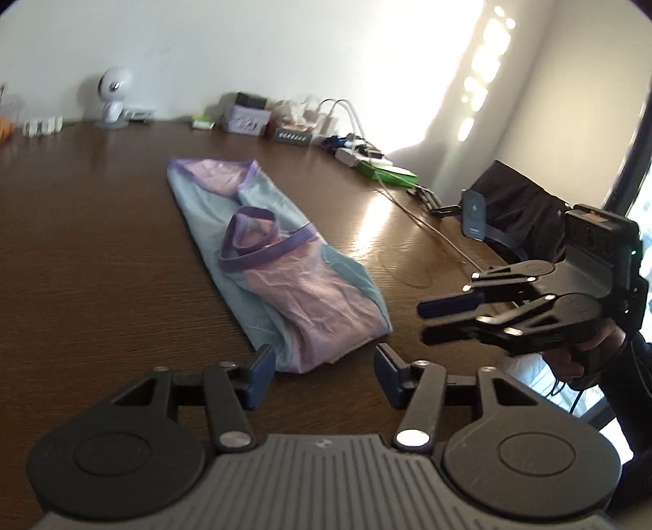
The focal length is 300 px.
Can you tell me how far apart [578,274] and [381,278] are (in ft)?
0.702

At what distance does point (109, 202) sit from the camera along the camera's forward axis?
10.78 inches

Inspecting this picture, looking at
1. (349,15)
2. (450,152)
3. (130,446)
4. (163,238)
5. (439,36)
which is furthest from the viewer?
(450,152)

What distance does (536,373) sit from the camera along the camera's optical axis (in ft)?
1.005

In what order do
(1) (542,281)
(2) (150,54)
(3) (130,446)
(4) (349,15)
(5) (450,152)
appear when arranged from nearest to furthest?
(3) (130,446) < (1) (542,281) < (2) (150,54) < (4) (349,15) < (5) (450,152)

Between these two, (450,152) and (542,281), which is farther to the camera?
(450,152)

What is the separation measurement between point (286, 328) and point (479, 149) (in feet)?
4.335

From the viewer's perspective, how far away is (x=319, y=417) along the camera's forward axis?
0.183 metres

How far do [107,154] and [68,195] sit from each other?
146 mm

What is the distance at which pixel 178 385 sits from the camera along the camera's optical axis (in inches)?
3.25

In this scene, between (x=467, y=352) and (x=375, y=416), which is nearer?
(x=375, y=416)

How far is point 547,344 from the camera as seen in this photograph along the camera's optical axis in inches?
6.59

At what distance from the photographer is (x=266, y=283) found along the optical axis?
0.740ft

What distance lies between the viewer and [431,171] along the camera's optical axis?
1.120 metres

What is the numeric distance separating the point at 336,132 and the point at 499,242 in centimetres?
59.6

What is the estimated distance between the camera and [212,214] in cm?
31.4

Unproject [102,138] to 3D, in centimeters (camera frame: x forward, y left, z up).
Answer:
(40.3, 40.6, 24.8)

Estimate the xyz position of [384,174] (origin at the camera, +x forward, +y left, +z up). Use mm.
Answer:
(658, -133, 227)

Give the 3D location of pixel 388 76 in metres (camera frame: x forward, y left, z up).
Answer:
(0.772, -0.190, 0.601)

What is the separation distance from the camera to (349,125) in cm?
83.9

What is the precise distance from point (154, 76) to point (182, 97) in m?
0.095

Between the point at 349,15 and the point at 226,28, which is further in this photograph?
the point at 349,15

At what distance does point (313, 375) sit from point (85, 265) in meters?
0.208
